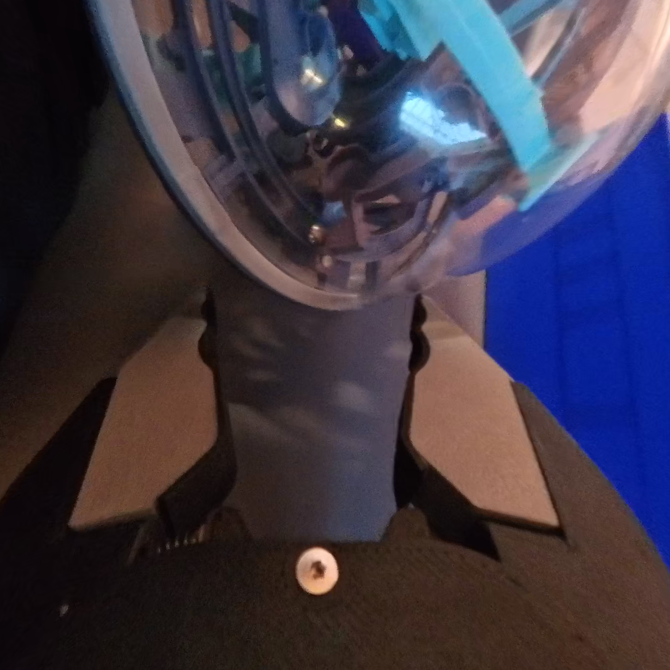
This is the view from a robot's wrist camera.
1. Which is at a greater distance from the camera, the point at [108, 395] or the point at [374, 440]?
the point at [374, 440]
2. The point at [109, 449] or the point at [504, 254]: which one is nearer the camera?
the point at [109, 449]
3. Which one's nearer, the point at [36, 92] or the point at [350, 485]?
the point at [36, 92]
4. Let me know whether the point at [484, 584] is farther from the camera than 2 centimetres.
yes
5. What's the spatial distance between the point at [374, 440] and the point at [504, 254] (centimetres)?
10.6 centimetres
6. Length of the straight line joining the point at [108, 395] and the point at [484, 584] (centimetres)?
8.2 centimetres
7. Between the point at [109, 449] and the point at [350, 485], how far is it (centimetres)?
11.5 centimetres
